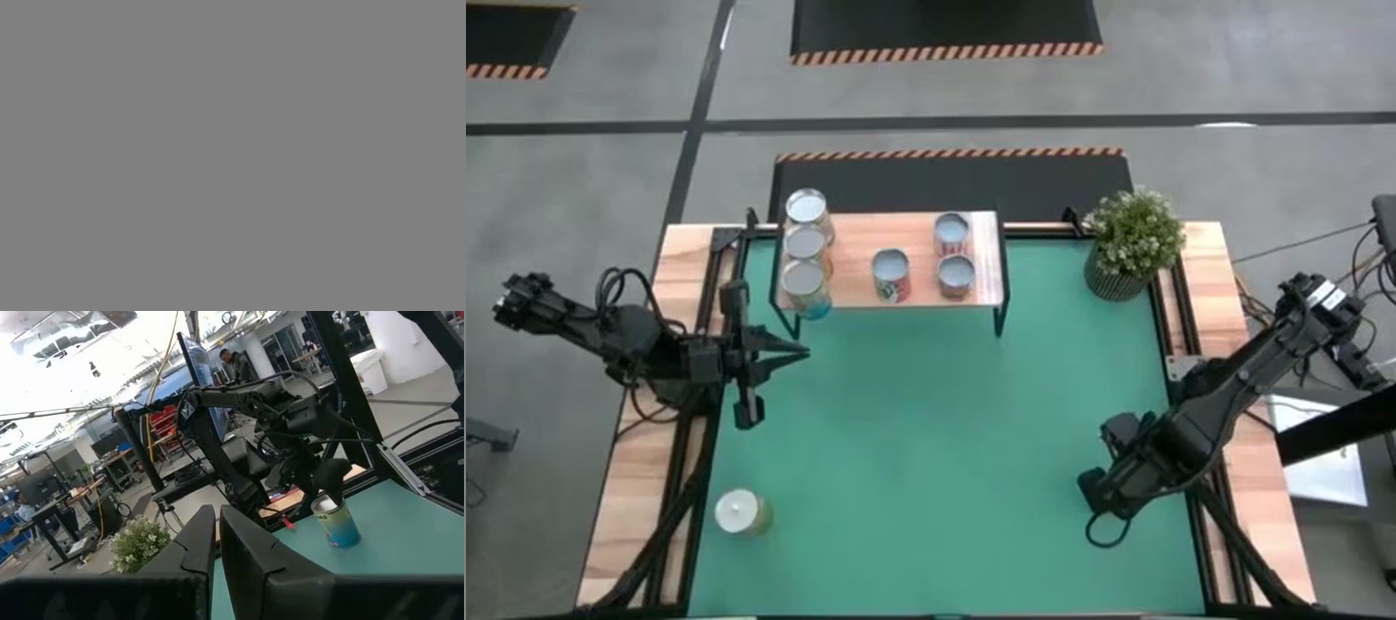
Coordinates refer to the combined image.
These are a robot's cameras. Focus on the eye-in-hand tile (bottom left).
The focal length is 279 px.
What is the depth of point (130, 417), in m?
1.22
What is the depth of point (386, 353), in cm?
401.8
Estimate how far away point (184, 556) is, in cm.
6.5
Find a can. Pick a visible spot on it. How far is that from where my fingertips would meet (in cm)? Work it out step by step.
Where the fingertips would meet: at (217, 517), depth ≈ 11.0 cm
Can: at (335, 521), depth ≈ 56.5 cm
Forward = object depth − fingertip depth = 56.5 − 11.0 = 45.5 cm
Right of the fingertips ≈ 28.4 cm
Down from the fingertips ≈ 9.0 cm
Total distance = √(forward² + right² + down²) = √(45.5² + 28.4² + 9.0²) = 54.4 cm
